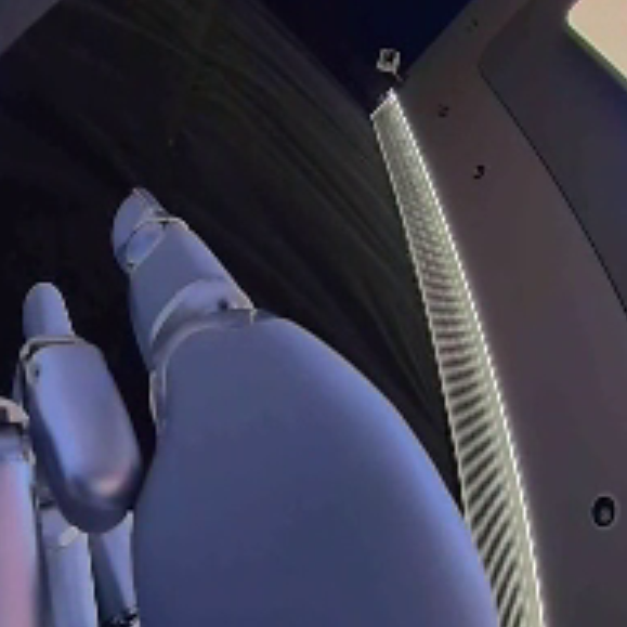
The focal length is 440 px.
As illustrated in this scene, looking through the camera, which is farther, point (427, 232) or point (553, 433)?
point (427, 232)

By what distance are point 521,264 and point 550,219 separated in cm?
21.1

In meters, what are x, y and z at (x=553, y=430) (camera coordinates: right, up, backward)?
(0.919, -0.316, -1.554)

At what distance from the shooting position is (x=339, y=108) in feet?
8.979

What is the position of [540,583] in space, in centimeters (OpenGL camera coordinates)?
(83.4, -69.3, -135.2)

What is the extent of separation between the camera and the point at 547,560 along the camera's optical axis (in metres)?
1.371

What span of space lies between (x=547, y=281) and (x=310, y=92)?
4.770 feet

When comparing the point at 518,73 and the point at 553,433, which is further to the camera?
the point at 518,73

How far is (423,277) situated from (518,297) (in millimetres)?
586

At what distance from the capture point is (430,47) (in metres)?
3.069

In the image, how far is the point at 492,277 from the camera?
204.4cm

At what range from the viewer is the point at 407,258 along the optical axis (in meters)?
2.451

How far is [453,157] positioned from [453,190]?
192 millimetres

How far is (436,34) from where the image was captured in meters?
3.017

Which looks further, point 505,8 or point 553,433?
point 505,8

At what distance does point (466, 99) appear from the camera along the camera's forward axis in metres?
2.592

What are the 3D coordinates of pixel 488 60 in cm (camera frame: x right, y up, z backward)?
(112.9, 121.8, -253.5)

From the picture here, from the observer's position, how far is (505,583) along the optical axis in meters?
1.436

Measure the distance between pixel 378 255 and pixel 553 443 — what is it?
1001 millimetres

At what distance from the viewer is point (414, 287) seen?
2311 mm

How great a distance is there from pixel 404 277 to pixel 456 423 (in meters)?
0.653
